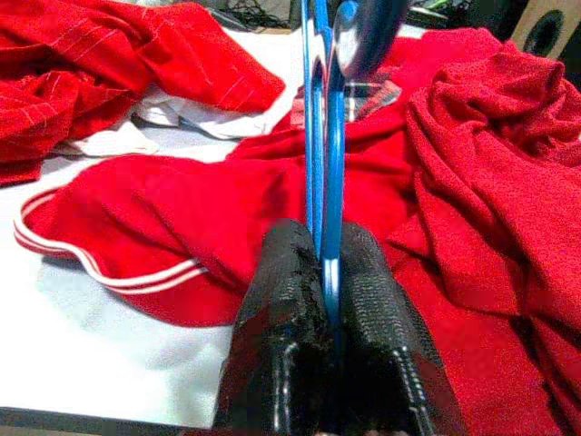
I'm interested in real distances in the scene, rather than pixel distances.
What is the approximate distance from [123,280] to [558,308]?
0.17 meters

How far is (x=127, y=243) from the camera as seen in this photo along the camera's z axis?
177mm

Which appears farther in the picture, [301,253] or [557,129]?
[557,129]

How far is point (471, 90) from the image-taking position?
208 millimetres

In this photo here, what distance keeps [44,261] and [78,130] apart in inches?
5.03

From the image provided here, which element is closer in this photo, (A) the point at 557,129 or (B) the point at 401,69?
(A) the point at 557,129

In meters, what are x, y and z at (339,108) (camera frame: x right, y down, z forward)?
(0.009, -0.019, 0.066)

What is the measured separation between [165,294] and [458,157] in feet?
0.50

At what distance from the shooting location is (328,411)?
0.06 meters

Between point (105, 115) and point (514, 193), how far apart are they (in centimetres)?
28.4

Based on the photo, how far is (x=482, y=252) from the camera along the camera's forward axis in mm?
152

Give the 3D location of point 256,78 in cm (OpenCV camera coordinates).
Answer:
(-2.9, -12.1, 33.3)

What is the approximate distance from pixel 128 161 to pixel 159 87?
13.3 cm

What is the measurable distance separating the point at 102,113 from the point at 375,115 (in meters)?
0.21

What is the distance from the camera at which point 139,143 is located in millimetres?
304

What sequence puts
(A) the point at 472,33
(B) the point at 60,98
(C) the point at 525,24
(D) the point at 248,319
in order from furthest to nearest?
1. (C) the point at 525,24
2. (A) the point at 472,33
3. (B) the point at 60,98
4. (D) the point at 248,319

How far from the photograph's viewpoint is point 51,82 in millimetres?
249

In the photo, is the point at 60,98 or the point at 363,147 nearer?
the point at 363,147

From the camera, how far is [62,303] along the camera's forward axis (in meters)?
0.18

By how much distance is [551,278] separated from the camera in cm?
13.2

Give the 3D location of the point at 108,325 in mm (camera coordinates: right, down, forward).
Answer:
(-83, 51, 173)

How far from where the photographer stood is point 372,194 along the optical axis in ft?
0.60

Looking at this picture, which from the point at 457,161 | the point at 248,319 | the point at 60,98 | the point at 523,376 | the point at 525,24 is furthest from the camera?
the point at 525,24
